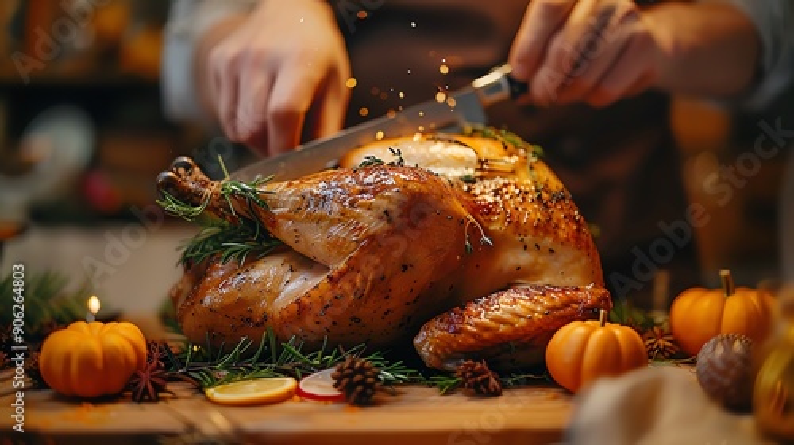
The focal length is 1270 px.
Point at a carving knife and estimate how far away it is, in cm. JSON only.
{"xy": [393, 126], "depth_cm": 104.6}
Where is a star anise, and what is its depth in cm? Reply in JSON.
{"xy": [150, 375], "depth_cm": 89.6}
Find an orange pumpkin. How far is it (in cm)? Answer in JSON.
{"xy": [92, 358], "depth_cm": 86.6}
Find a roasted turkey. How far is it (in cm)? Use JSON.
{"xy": [399, 253], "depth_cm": 92.1}
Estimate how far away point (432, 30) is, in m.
1.068
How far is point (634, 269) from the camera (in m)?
1.180
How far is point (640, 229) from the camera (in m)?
1.210
